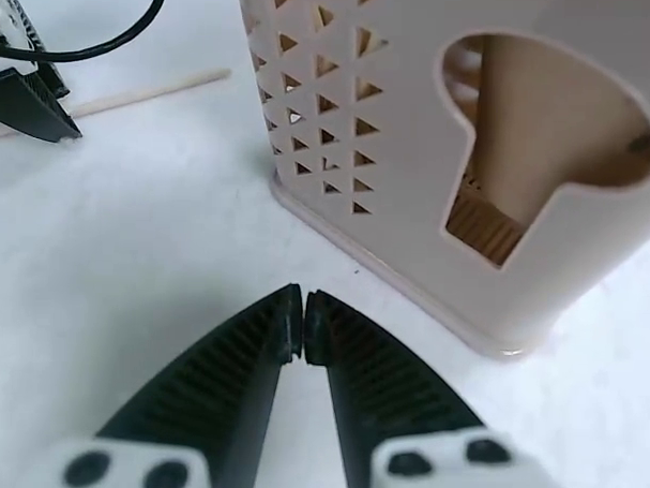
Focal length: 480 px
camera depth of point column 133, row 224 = 239 mm
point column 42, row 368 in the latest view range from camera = 204 mm
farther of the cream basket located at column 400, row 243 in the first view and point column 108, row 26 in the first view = point column 108, row 26 in the first view
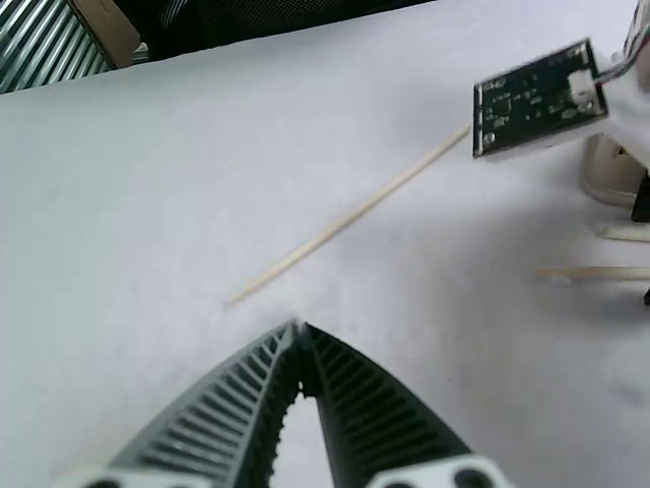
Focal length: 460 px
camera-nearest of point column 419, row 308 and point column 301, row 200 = point column 419, row 308
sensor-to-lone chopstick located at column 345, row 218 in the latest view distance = 277 mm
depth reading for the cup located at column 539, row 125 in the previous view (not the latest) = 114 mm
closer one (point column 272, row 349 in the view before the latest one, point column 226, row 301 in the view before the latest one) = point column 272, row 349 in the view before the latest one
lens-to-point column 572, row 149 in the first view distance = 112 mm
